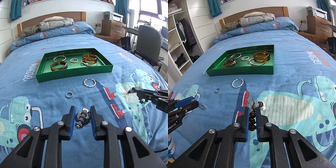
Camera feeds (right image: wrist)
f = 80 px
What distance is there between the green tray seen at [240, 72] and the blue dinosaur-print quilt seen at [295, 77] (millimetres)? 193 millimetres.
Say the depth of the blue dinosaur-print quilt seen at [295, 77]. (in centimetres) 22 centimetres.
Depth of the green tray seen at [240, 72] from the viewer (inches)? 11 inches.
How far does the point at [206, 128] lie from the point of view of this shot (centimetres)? 17 centimetres.
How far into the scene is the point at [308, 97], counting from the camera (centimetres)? 17 centimetres.
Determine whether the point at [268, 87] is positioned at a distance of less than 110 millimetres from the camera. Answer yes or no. No.
